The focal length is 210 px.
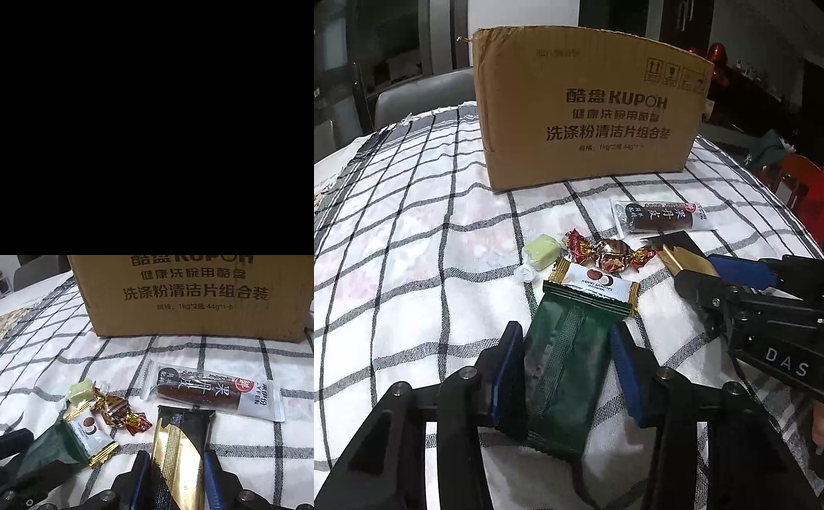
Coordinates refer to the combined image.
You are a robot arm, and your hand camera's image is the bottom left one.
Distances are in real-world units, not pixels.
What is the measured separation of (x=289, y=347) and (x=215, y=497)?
176 millimetres

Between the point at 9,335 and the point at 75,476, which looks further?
the point at 9,335

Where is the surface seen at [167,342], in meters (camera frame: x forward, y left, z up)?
(0.214, -0.010, 0.041)

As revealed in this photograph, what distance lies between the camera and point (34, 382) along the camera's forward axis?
0.22m

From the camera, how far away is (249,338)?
0.20 m

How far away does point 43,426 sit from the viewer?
167 mm

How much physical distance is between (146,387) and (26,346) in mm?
248

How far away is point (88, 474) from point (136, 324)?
0.15m

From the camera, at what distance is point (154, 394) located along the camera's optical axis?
0.547ft

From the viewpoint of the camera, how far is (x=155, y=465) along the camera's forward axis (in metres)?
0.12

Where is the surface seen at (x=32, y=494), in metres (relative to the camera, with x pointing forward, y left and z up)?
(0.091, 0.074, -0.061)

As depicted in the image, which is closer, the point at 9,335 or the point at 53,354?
the point at 53,354

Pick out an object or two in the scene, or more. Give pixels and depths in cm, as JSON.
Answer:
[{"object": "green packet", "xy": [51, 448], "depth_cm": 14.0}]

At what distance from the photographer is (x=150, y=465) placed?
0.12m

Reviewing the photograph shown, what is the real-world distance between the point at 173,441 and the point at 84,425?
0.231 ft

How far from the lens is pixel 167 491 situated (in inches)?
4.09

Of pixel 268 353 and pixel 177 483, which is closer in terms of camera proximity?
pixel 177 483

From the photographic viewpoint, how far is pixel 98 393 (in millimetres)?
165
